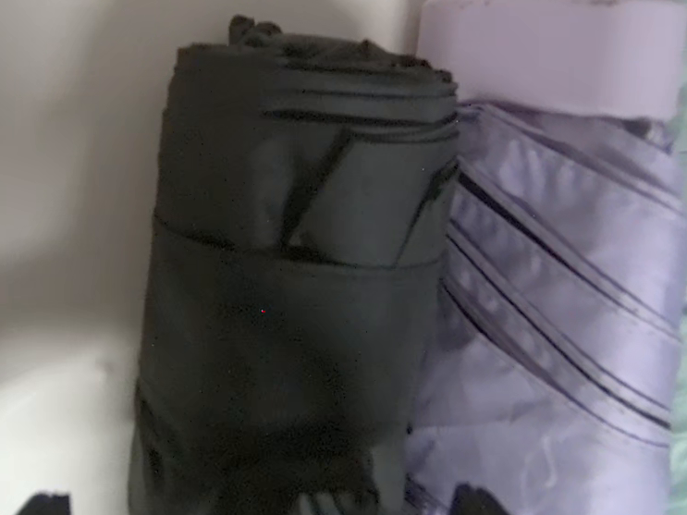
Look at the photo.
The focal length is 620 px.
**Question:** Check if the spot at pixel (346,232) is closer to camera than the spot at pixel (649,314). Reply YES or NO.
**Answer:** YES

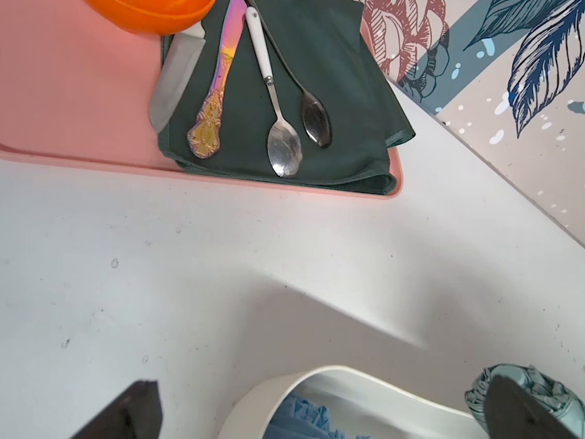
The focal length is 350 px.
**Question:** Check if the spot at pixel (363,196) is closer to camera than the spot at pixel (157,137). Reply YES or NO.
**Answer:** NO

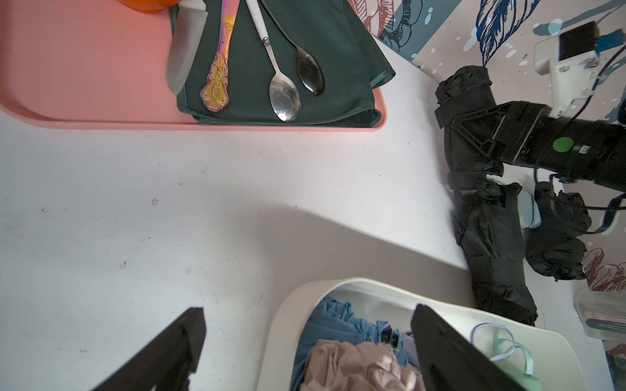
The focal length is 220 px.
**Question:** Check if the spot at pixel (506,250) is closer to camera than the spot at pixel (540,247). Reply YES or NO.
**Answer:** YES

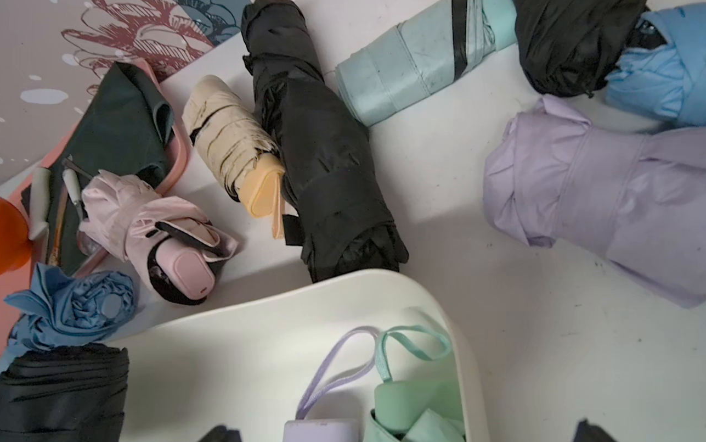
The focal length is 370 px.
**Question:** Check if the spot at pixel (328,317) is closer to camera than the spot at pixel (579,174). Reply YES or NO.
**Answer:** NO

